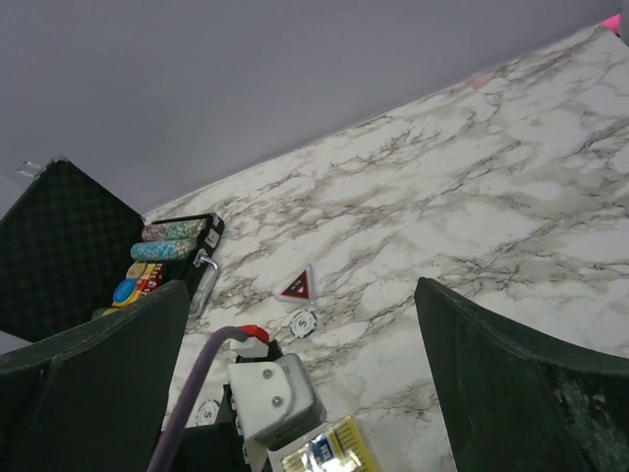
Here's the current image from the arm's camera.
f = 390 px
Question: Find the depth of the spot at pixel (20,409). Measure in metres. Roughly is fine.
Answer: 0.06 m

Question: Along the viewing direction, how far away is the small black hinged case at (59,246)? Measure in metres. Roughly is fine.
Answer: 0.68 m

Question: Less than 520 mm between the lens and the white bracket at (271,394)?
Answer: yes

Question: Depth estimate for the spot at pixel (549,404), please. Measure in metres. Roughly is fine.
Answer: 0.06 m

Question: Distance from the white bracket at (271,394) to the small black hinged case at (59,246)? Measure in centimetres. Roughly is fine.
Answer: 64 cm

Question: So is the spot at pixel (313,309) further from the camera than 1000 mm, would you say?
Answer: no

